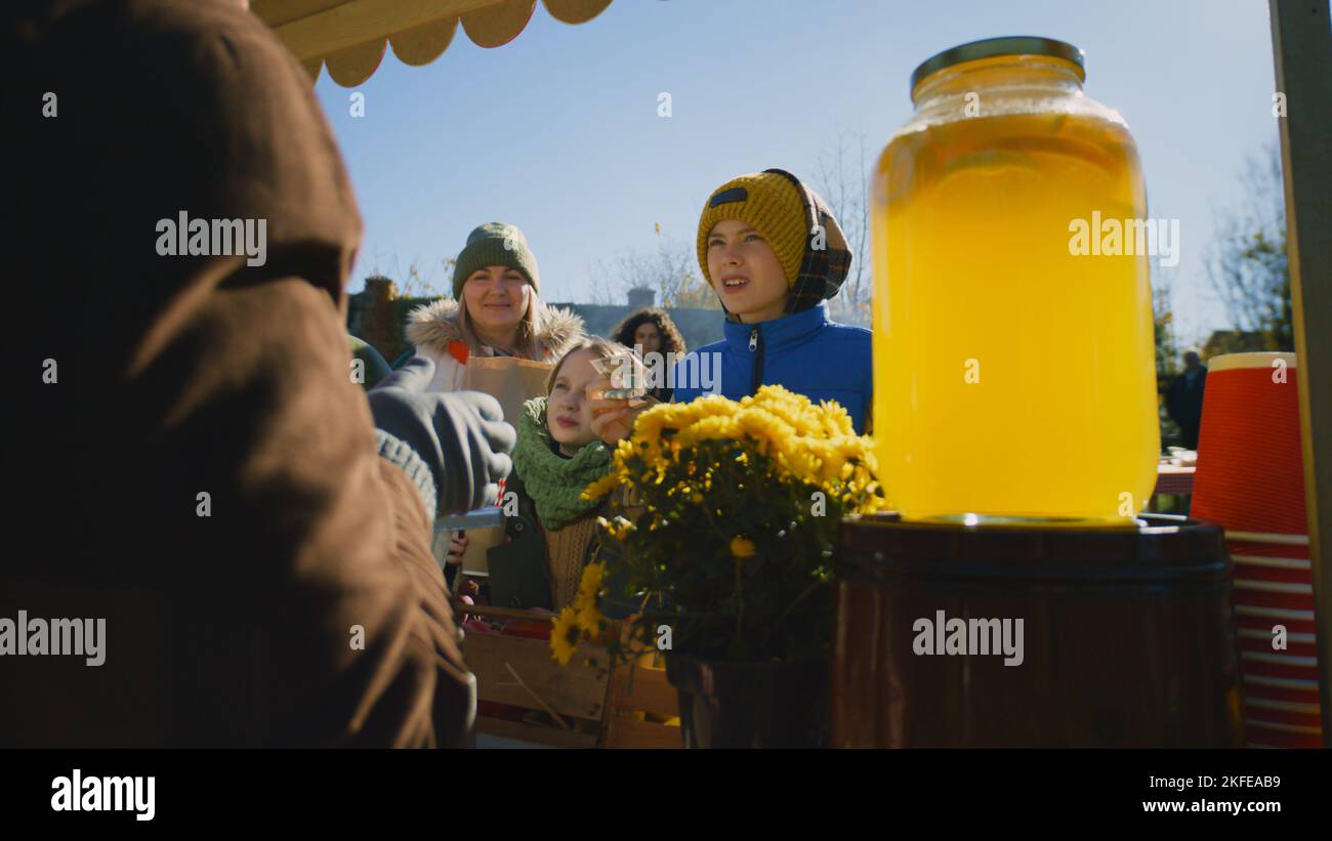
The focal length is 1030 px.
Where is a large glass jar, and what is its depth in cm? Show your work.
Position in the image: (1011, 297)
Edge pixels: (999, 41), (1024, 520)
Size in pixels = √((1024 − 999)² + (520 − 41)²) = 480 px
True size ≈ 33.3 cm
Depth = focal length × true size / size in pixels = 1030 × 33.3 / 480 = 71.5 cm
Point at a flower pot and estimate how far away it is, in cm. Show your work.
Position in the image: (750, 703)
Edge pixels: (679, 697), (827, 710)
Size in pixels = √((827 − 679)² + (710 − 697)²) = 149 px
True size ≈ 10.6 cm
Depth = focal length × true size / size in pixels = 1030 × 10.6 / 149 = 73.3 cm
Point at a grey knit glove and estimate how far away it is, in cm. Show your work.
Position in the image: (441, 438)
Edge pixels: (384, 378), (496, 494)
Size in pixels = √((496 − 384)² + (494 − 378)²) = 161 px
True size ≈ 12.4 cm
Depth = focal length × true size / size in pixels = 1030 × 12.4 / 161 = 79.3 cm
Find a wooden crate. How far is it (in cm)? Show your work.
Position in the image: (569, 690)
Edge pixels: (465, 657), (678, 728)
Size in pixels = √((678 − 465)² + (728 − 657)²) = 225 px
True size ≈ 22.2 cm
Depth = focal length × true size / size in pixels = 1030 × 22.2 / 225 = 101.6 cm
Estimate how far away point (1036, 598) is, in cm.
59.3
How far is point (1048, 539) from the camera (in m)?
0.60
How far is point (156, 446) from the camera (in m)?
0.53
